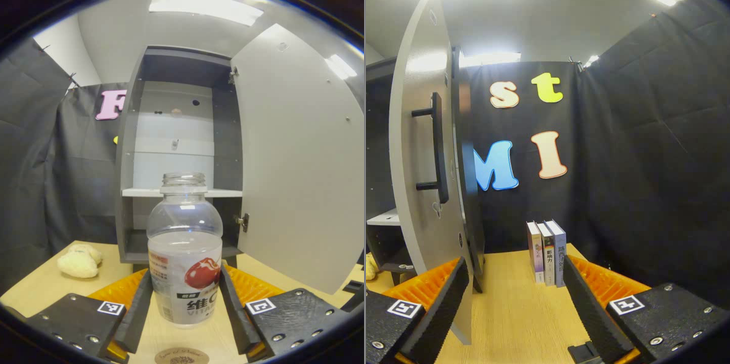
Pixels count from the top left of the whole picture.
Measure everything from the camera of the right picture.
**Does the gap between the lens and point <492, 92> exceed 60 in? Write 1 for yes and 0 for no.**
0

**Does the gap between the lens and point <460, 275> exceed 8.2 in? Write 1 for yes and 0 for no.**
0

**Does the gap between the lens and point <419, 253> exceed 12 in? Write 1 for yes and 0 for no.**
0

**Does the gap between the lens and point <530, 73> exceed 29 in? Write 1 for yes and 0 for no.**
1

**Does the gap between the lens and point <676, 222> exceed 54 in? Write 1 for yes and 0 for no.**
0

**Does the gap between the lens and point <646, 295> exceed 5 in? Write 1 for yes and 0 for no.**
0

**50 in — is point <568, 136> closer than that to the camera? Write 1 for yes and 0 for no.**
1

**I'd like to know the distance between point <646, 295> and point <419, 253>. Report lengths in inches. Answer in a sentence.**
The distance of point <646, 295> from point <419, 253> is about 7.4 in.

